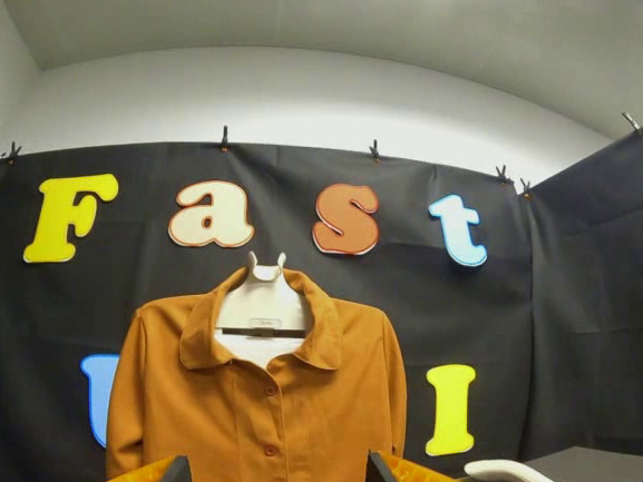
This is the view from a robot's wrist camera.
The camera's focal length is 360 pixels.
point (177, 254) or the white steamer seen at (519, 479) nearer to camera
Answer: white steamer seen at (519, 479)
How distant is the white steamer seen at (519, 479) from the orange shirt seen at (263, 446) (cm)? Just the number.
Answer: 42.0
Determine the distance from point (117, 441) to point (454, 127). Give it in cm. Just the number.
Answer: 196.7
The orange shirt seen at (263, 446) closer than 30 centimeters to the lens?
Answer: No.
Point (353, 253) to point (177, 254), how far (cm)? Just the number.
Answer: 48.6
